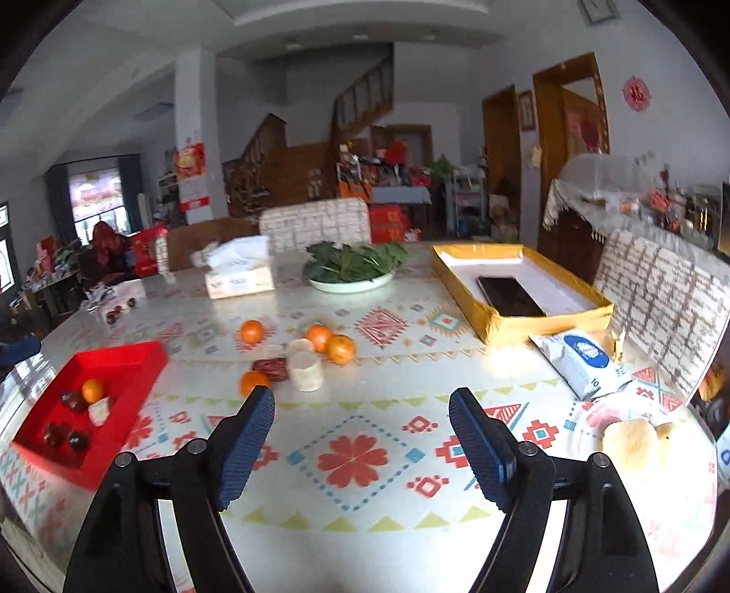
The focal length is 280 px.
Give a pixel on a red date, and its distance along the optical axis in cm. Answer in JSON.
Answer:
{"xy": [272, 368], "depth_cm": 28.0}

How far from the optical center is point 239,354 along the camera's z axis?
13.66 inches

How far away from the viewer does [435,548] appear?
12.8 centimetres

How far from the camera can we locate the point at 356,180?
2.619m

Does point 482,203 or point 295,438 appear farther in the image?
point 482,203

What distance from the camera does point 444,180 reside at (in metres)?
3.701

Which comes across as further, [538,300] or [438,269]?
[438,269]

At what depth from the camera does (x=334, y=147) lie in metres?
2.936

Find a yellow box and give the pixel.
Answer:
[548,315]

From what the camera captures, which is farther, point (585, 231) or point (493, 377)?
point (585, 231)

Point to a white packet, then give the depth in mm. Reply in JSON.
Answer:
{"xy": [580, 361], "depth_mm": 226}

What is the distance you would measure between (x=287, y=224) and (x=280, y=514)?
0.973m

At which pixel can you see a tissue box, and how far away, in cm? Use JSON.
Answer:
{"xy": [240, 278], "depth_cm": 50.8}

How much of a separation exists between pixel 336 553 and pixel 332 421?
0.124 metres

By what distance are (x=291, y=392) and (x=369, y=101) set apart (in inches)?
205.23

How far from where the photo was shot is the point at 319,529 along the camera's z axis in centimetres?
14.9

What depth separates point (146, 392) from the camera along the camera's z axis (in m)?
0.268

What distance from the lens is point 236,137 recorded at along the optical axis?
431.6 centimetres

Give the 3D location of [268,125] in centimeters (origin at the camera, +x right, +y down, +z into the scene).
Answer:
(-157.5, -324.1, 381.0)

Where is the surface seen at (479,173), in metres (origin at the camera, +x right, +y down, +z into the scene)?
(1.677, -2.006, 3.342)

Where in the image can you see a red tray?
[114, 361]

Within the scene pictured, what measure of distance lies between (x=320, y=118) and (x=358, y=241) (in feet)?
14.992
